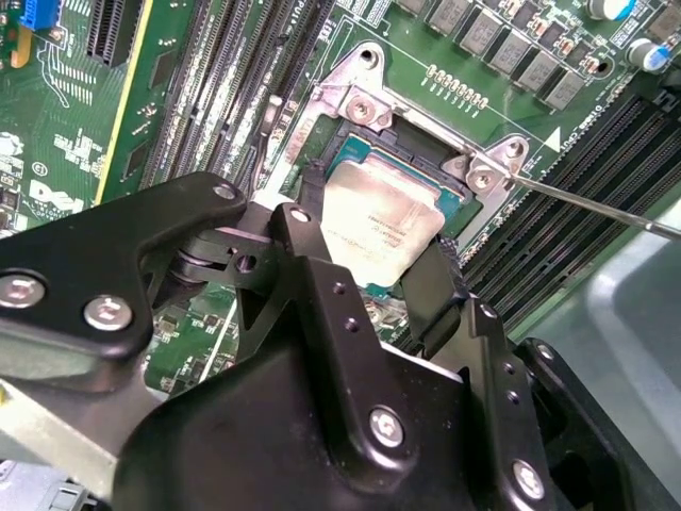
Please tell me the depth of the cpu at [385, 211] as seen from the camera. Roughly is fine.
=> Maybe 14 centimeters.
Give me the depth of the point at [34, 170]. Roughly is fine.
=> 15 centimeters.
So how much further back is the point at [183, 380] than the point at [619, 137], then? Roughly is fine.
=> About 8 centimeters.
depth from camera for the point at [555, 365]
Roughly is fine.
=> That's 11 centimeters.
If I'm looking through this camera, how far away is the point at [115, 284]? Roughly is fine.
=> The point at [115, 284] sits about 7 centimeters away.
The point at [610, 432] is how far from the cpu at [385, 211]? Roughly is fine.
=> About 8 centimeters apart.
